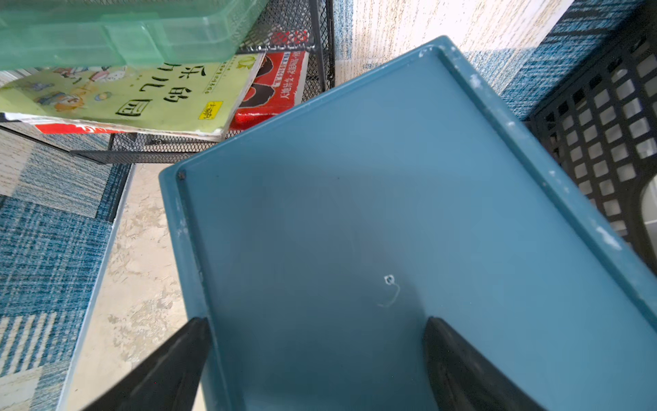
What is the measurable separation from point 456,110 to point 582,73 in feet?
0.99

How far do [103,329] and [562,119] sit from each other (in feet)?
2.22

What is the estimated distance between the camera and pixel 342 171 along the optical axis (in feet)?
0.39

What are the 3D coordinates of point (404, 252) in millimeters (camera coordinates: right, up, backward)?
(36, -21, -99)

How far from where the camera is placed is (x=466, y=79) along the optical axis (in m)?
0.12

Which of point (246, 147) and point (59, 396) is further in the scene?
point (59, 396)

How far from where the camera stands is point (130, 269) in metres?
0.34

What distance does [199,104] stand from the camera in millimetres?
156

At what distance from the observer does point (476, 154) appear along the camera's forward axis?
0.11m

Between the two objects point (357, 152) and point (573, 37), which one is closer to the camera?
point (357, 152)

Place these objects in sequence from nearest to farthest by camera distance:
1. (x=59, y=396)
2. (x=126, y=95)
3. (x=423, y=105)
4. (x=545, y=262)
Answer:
(x=545, y=262) < (x=423, y=105) < (x=126, y=95) < (x=59, y=396)

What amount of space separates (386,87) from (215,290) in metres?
0.13

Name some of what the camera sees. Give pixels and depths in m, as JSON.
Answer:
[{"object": "blue cabinet", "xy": [356, 178], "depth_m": 0.117}]

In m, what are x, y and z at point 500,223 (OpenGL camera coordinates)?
(0.076, -0.009, -0.097)

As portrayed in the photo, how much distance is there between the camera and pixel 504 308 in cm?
8.5

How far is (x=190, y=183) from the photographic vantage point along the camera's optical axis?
0.12 metres

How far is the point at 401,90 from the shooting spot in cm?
13.0

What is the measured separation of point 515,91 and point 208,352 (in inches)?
17.84
